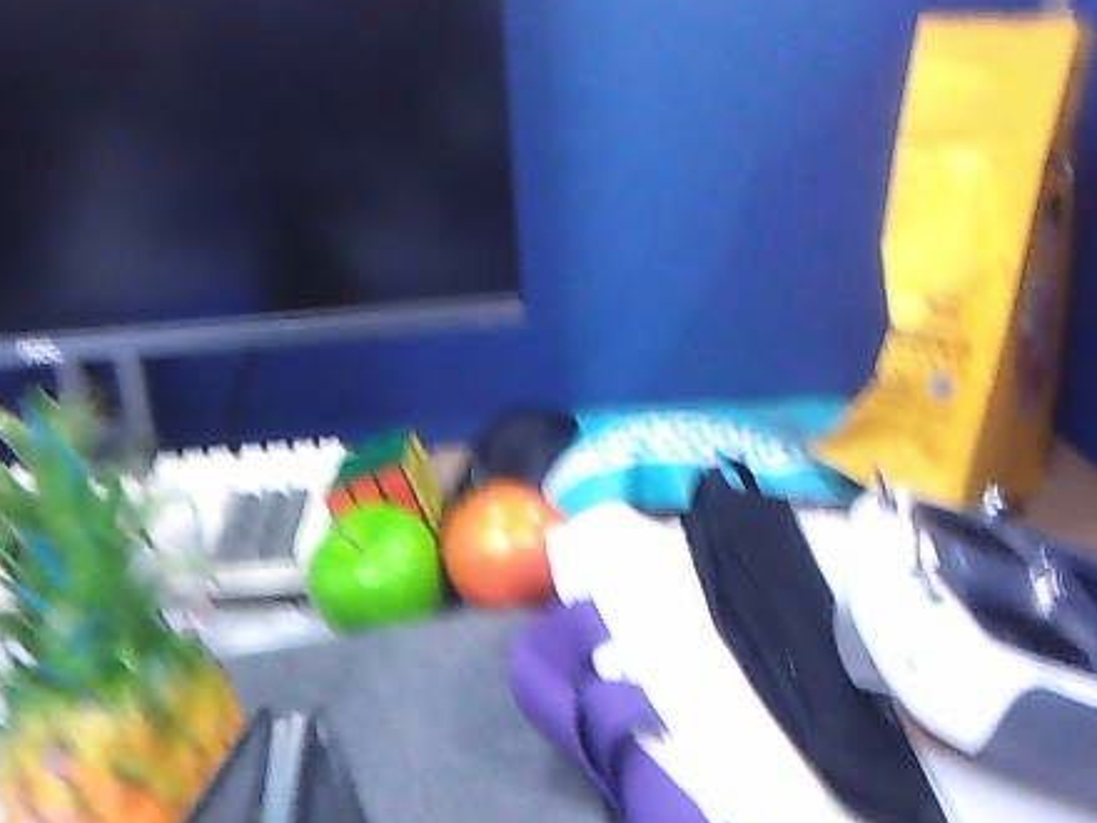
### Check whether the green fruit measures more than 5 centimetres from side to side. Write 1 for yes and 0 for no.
1

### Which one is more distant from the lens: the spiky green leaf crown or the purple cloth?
the purple cloth

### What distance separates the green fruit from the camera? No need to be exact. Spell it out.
sixty-five centimetres

